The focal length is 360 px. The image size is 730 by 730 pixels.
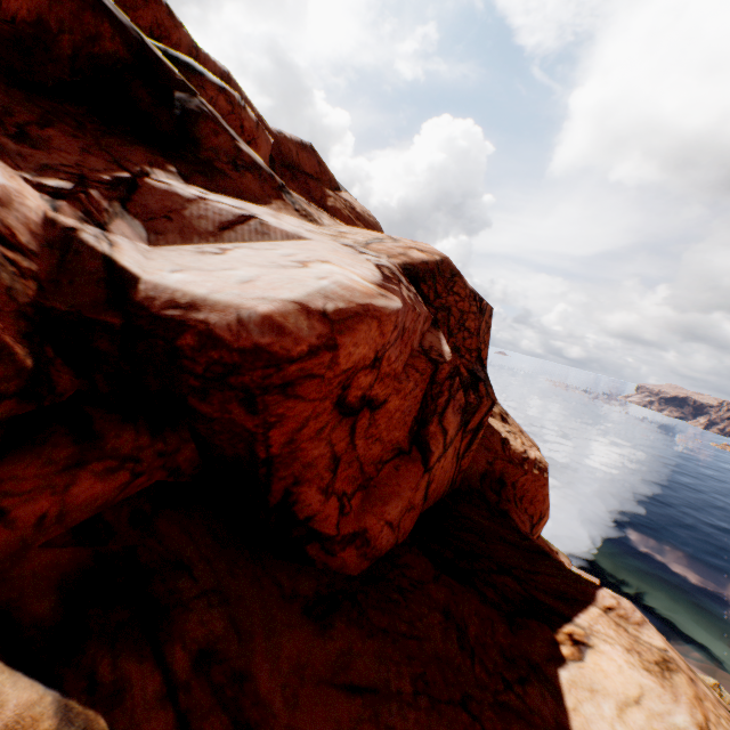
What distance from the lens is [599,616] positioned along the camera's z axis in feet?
26.6

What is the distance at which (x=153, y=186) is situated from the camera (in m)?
8.48

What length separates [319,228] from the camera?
12766 millimetres

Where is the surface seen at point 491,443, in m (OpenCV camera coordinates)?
(5.99, 3.71, 17.34)

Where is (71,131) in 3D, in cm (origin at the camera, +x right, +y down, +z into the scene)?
(-662, -526, 823)

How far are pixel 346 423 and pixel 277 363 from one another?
2449 millimetres

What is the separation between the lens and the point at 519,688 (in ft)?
20.9

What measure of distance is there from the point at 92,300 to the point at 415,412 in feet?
22.6

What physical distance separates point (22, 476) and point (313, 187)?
2244 centimetres

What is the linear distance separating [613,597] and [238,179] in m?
15.6

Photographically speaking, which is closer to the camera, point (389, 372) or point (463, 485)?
point (389, 372)

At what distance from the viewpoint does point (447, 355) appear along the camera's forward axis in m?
9.81

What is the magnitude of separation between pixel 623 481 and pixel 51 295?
85.8 meters

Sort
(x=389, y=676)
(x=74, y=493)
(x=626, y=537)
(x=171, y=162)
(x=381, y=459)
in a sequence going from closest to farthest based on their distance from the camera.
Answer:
(x=74, y=493) → (x=389, y=676) → (x=381, y=459) → (x=171, y=162) → (x=626, y=537)

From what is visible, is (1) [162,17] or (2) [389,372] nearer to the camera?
(2) [389,372]

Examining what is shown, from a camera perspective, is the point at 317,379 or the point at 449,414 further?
the point at 449,414

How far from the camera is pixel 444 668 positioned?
6363mm

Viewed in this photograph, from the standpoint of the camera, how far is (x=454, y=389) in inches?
401

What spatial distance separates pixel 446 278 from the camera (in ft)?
40.7

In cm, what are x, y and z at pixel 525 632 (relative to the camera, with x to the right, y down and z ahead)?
(328, 548, 748)

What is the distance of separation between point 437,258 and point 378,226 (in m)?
16.7

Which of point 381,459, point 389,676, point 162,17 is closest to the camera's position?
point 389,676

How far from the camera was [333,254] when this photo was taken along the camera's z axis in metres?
8.69
